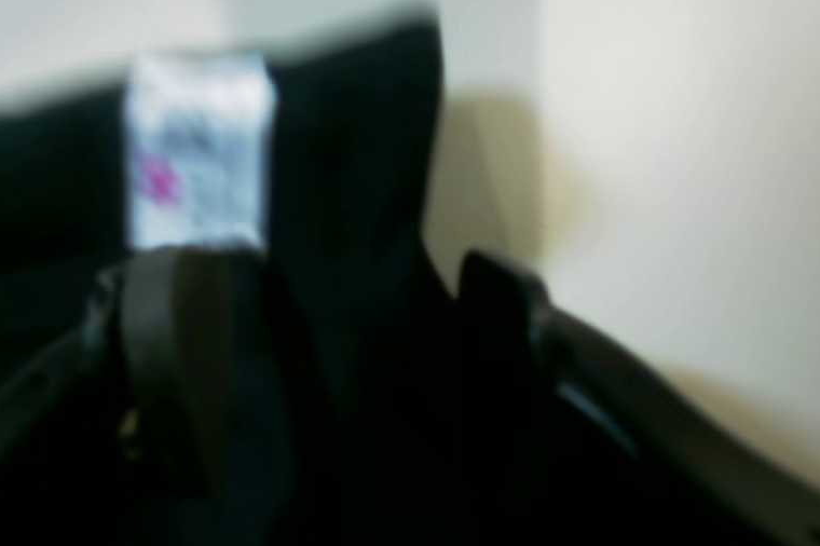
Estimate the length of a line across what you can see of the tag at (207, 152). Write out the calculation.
Physical size ≈ 3.2 cm
Opposite edges: (128, 151), (267, 153)
Apparent size = sqrt((267 - 128)^2 + (153 - 151)^2) = 139 px
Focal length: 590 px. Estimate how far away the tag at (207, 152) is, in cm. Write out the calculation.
Distance = focal length * physical size / apparent size = 590 * 3.2 / 139 = 13.6 cm
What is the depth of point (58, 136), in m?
0.135
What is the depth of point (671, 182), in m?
0.187
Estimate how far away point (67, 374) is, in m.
0.079
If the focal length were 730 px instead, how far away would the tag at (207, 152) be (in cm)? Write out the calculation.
Distance = focal length * physical size / apparent size = 730 * 3.2 / 139 = 16.8 cm
